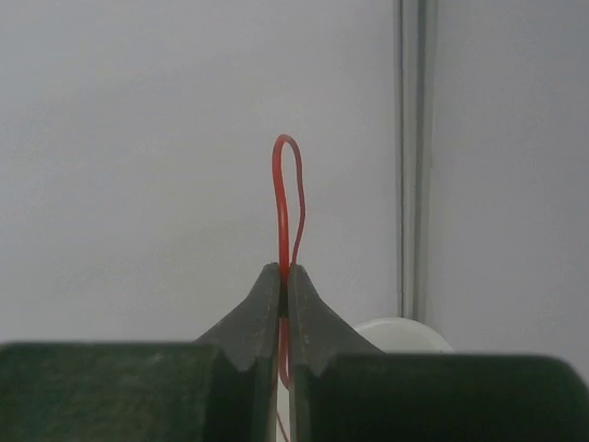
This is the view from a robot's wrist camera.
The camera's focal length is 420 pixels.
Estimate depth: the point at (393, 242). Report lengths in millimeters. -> about 608 mm
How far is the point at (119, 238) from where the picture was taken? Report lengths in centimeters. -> about 47.0 cm
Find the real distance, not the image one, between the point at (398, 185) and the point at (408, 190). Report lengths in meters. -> about 0.016 m
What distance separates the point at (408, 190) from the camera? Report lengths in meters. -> about 0.553 m
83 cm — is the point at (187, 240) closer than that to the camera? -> yes
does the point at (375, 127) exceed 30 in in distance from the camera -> no
